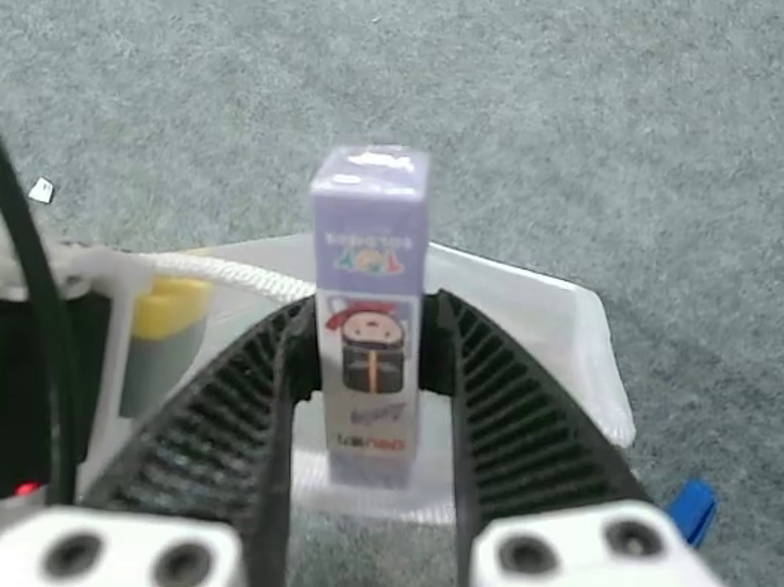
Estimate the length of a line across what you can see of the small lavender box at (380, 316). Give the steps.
True size: about 1.8 cm
Edge pixels: (318, 315), (421, 317)
Size in the image = sqrt((421 - 318)^2 + (317 - 315)^2) = 103 px
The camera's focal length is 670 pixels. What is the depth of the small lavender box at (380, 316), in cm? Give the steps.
Distance from the camera = focal length * true size / size in the image = 670 * 1.8 / 103 = 11.7 cm
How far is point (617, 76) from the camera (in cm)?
34.3
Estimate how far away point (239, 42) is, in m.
0.387
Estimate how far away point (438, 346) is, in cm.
12.6
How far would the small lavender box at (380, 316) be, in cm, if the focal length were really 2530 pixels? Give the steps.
Distance from the camera = focal length * true size / size in the image = 2530 * 1.8 / 103 = 44.2 cm
